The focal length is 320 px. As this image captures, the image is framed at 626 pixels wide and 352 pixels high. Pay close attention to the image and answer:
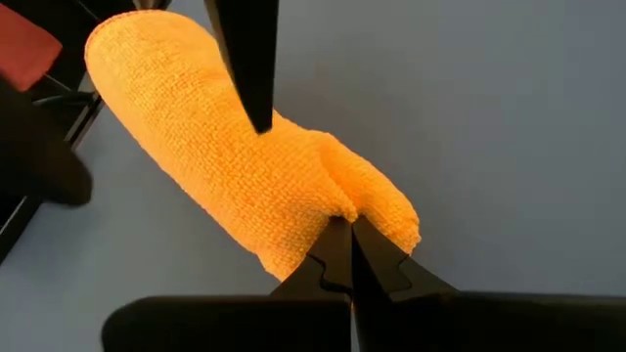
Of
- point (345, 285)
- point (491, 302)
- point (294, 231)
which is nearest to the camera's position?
point (491, 302)

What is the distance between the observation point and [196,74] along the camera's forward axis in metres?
0.108

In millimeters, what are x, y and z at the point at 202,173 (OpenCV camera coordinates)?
(-36, -1, 103)

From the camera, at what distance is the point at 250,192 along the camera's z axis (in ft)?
0.324

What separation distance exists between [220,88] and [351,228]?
6.4 centimetres

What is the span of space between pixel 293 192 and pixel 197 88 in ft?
0.160

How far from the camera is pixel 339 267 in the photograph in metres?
0.069

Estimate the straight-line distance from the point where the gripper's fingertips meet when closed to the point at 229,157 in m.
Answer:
0.046

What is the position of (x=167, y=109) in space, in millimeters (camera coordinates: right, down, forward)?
(-49, -23, 105)

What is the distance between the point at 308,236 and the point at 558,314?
71 millimetres

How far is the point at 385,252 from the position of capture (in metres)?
0.077

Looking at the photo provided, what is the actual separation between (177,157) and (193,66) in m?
0.032

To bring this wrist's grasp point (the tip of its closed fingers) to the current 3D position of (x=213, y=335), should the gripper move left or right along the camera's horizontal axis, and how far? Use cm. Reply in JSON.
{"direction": "left", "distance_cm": 2.2}

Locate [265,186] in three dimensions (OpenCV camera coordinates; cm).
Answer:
(-1.5, 0.3, 9.8)

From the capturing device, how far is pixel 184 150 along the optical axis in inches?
4.09

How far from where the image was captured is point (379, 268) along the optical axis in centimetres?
7.0

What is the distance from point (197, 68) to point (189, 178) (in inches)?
1.51

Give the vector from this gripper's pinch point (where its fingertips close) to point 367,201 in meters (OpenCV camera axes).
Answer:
(0.006, -0.011, -0.008)

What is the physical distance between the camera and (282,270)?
3.95 inches

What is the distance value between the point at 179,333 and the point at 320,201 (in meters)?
0.065

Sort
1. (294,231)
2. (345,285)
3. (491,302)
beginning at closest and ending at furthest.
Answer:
(491,302) → (345,285) → (294,231)

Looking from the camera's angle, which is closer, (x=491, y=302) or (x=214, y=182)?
(x=491, y=302)

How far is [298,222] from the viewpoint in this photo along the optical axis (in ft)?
0.322

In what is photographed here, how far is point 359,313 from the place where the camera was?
8.4cm

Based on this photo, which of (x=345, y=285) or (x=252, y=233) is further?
(x=252, y=233)
